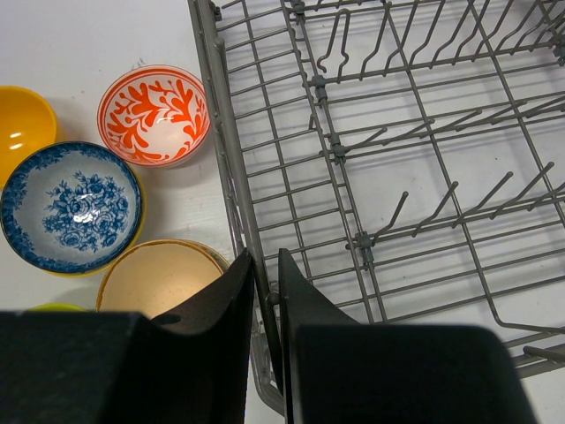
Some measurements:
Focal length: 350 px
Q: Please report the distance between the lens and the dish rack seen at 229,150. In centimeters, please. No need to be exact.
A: 14
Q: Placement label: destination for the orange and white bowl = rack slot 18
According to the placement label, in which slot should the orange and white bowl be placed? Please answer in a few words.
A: Rack slot 18
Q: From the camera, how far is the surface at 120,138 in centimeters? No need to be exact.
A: 36
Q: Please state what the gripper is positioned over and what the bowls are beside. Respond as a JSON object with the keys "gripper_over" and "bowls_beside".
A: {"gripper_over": "edge of the wire rack", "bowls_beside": "wire rack"}
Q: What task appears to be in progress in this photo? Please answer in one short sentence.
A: The gripper appears to be handling a wire dish rack by its edge, with bowls set out nearby.
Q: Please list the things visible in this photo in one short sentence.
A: The photo shows a grey wire dish rack, several bowls of different colours, a white surface and the dark jaws of a gripper.
